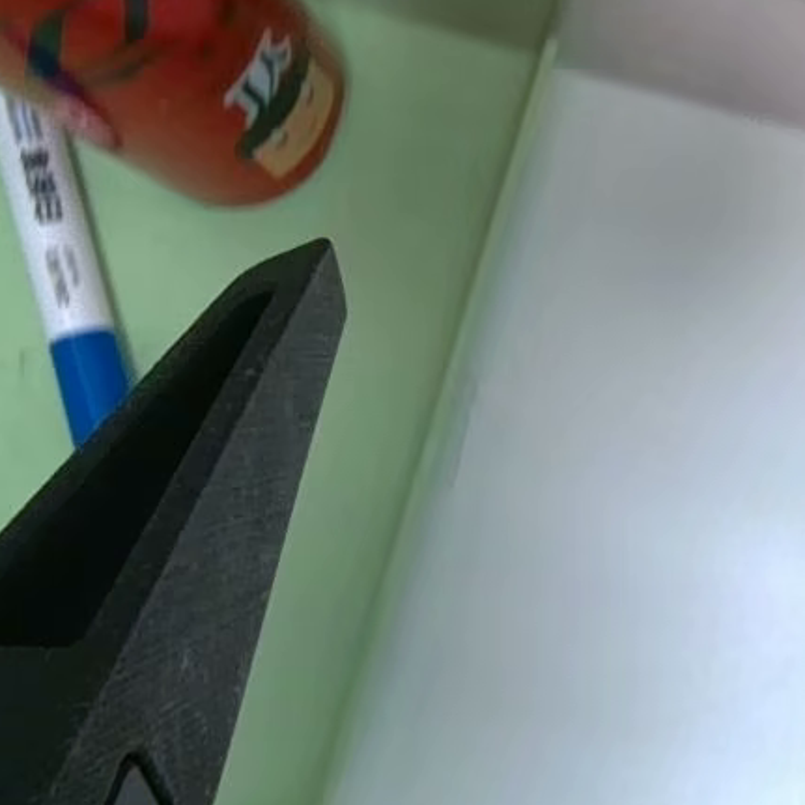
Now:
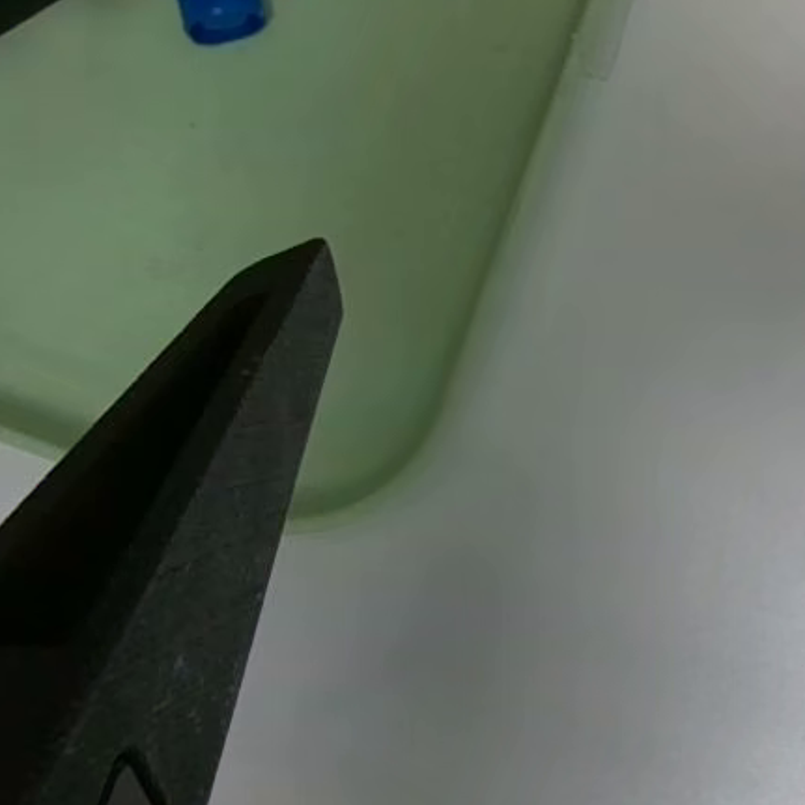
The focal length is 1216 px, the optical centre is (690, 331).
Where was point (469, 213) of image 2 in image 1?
[344, 626]
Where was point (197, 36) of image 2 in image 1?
hidden
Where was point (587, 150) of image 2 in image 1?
[440, 561]
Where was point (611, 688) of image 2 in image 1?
out of view
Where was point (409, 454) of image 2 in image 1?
out of view
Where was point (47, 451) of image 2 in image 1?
out of view
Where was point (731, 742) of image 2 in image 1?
out of view
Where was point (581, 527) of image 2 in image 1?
out of view
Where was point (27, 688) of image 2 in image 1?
on the gripper
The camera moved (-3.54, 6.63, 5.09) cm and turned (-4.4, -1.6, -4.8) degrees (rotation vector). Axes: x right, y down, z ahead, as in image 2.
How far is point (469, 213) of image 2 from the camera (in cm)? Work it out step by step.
In image 1: (344, 626)
Lens distortion: small
With the camera's turn undone = (344, 626) rotated by (4.4, 1.6, 4.8) degrees = (366, 499)
Disparity in y = 499 - 213 = 286 px
Pixels from centre = 499 - 331 = 168 px
Depth = (focal length * move down - pixels from centre * move ahead) / disparity = (1216 * 6.63 - 168 * 5.09) / 286 = (8062.08 - 855.12) / 286 = 7206.96 / 286 = 25.2 cm
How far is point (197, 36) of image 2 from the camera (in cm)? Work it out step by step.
In image 1: hidden, so can't triangulate
Depth by eye: about 24.6 cm
